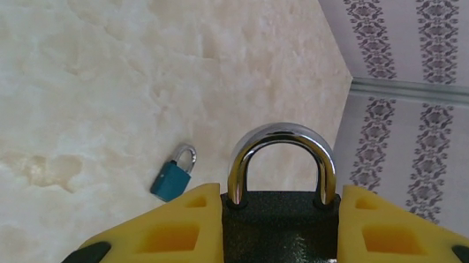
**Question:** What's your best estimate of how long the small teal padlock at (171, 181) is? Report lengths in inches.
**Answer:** 2.5 in.

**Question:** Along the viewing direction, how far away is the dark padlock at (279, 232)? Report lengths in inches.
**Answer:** 3.3 in.

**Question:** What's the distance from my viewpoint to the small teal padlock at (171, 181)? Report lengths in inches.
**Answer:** 13.9 in.

